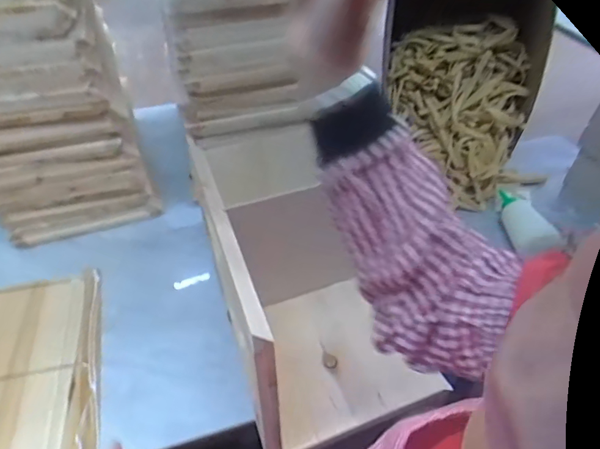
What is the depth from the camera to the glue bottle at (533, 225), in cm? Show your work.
Edges: (500, 188), (558, 248)
True size across the view ≈ 13.8 cm
Size in the image = √((558 - 500)² + (248 - 188)²) = 83 px
Focal length ≈ 480 px
Depth = focal length × true size / size in the image = 480 × 13.8 / 83 = 79.8 cm
